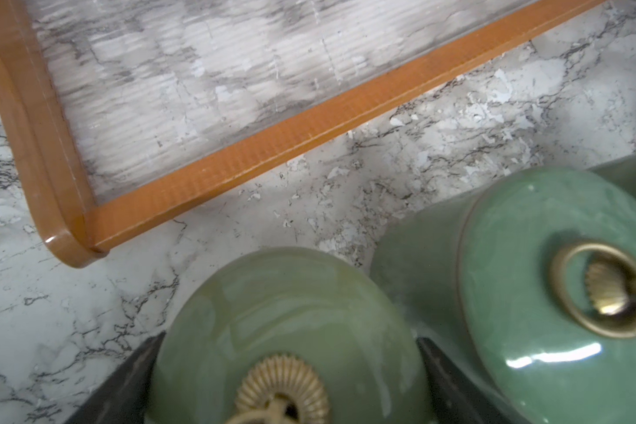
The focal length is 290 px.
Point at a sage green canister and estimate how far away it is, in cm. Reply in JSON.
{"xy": [245, 386], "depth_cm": 6.6}
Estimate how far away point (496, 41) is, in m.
0.19
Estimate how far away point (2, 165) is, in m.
0.16
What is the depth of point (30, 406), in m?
0.14
